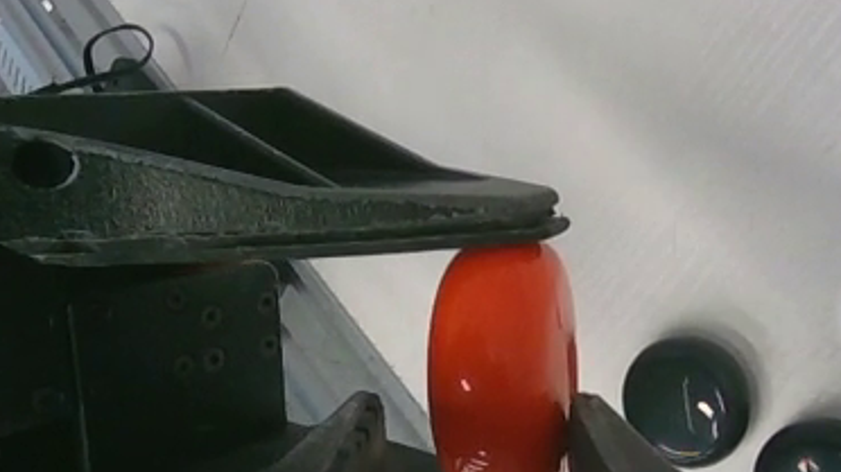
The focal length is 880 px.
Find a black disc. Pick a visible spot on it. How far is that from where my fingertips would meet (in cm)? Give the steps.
Where the fingertips would meet: at (476, 404), depth ≈ 14.9 cm
Black disc: at (686, 389), depth ≈ 31.6 cm
Ahead = object depth - fingertip depth = 31.6 - 14.9 = 16.7 cm
Right of the fingertips ≈ 7.4 cm
Down from the fingertips ≈ 1.5 cm
Straight-line distance = √(ahead² + right² + down²) = √(16.7² + 7.4² + 1.5²) = 18.3 cm
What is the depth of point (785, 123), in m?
0.304
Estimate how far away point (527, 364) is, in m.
0.139
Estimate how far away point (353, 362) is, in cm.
45.1
